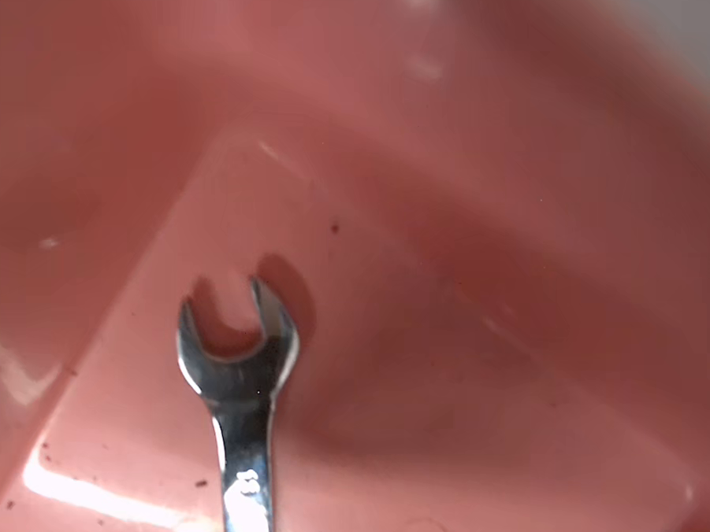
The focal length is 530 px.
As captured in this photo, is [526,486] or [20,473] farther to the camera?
[526,486]

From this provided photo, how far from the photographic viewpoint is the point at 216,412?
4.49 inches

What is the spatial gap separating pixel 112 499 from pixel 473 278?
96mm

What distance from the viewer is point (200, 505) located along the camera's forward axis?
0.118 meters

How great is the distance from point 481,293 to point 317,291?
0.035m

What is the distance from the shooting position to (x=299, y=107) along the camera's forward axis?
0.365ft

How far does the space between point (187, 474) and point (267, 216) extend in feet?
0.196

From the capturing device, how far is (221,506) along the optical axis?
119mm

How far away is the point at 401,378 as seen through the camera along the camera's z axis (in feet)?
0.407

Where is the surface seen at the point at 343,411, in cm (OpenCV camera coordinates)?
(-0.3, 3.2, 12.3)

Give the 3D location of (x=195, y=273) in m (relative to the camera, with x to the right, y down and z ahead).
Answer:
(-0.035, 0.001, 0.112)

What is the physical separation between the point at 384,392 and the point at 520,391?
30 millimetres

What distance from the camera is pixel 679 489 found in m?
0.142

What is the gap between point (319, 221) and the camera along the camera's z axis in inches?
4.56

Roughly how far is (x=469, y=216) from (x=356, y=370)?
1.51 inches

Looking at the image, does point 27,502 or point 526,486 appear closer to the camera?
point 27,502

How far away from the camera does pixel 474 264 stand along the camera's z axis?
0.124m

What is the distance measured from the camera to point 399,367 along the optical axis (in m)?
0.124

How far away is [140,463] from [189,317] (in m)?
0.036

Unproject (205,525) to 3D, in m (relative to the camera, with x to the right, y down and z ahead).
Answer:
(-0.036, 0.059, 0.119)
